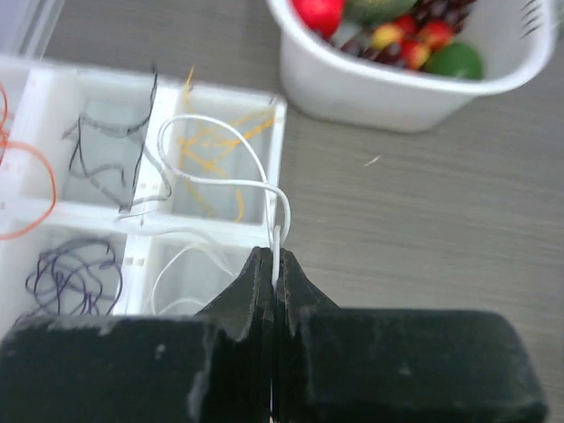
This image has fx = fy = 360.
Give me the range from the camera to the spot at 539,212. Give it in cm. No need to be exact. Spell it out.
forty-seven centimetres
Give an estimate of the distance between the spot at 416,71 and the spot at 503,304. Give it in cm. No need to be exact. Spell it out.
thirty centimetres
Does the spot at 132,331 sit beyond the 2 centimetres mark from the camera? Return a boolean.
true
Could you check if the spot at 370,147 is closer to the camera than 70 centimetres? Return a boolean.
true
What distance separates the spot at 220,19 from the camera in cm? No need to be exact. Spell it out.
forty-eight centimetres
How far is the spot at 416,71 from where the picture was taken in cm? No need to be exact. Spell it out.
forty-three centimetres
